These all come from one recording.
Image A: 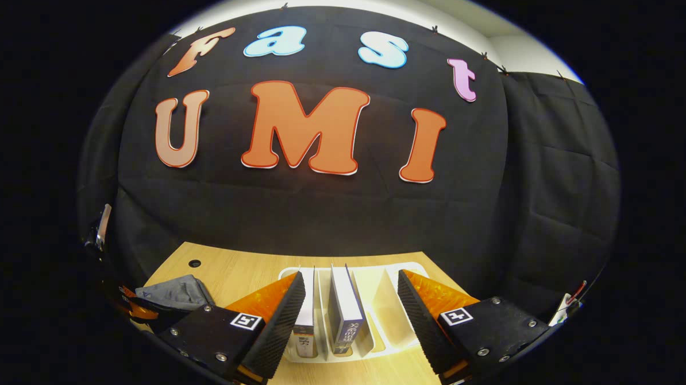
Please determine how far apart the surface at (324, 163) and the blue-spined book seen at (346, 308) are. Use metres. 0.454 m
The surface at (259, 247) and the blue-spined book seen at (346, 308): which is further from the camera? the surface at (259, 247)
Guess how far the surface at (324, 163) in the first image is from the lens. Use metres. 0.557 m
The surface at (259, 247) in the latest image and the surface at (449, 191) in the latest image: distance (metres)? 0.819 m
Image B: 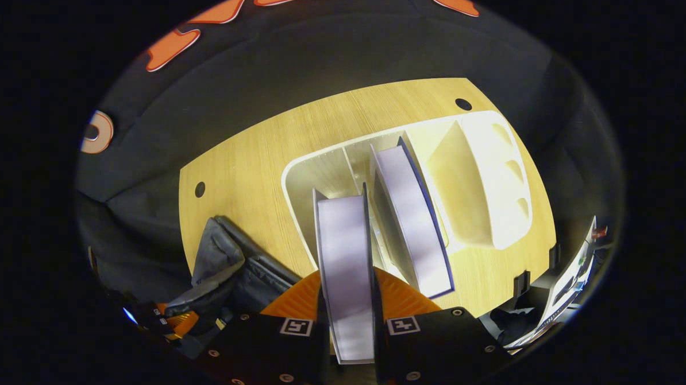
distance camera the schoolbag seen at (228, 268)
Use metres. 0.331 m
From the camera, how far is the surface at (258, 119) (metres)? 0.466 m
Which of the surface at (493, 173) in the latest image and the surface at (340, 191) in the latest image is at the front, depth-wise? the surface at (493, 173) in the latest image
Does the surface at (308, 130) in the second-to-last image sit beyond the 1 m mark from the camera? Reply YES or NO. NO
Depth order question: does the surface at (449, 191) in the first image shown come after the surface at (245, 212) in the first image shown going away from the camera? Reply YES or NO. YES
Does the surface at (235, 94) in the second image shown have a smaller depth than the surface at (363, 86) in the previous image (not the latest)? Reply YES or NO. YES
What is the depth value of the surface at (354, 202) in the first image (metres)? 0.626 m
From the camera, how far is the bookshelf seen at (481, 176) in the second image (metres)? 0.202 m
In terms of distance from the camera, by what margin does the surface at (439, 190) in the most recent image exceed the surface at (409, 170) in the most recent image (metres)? 0.181 m
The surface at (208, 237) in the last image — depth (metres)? 0.359 m
